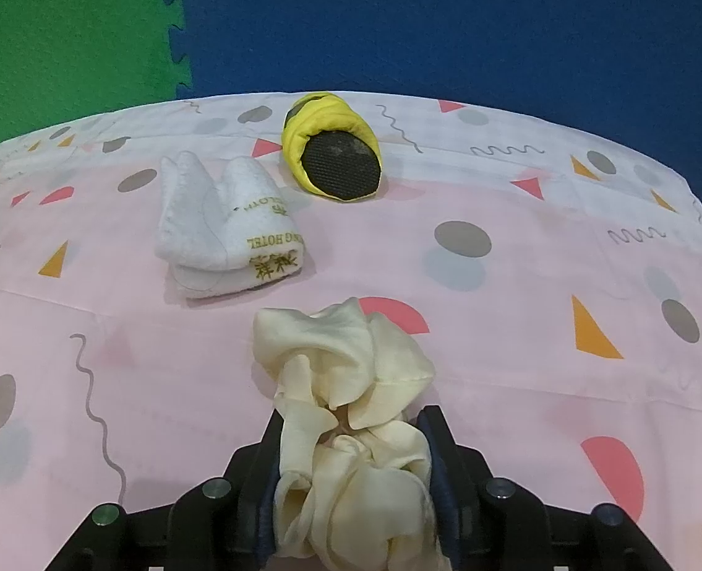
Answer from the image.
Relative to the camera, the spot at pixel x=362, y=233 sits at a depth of 193 mm.
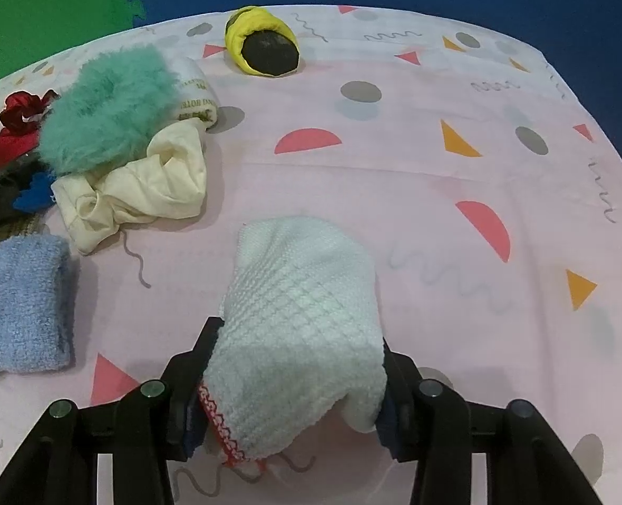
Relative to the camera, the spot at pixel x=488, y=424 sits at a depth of 68 mm.
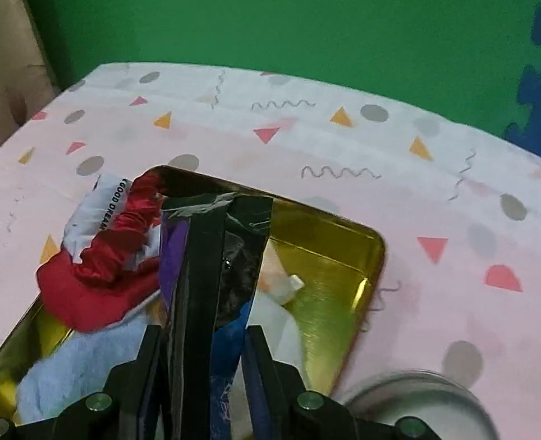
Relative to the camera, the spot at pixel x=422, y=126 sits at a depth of 333 mm.
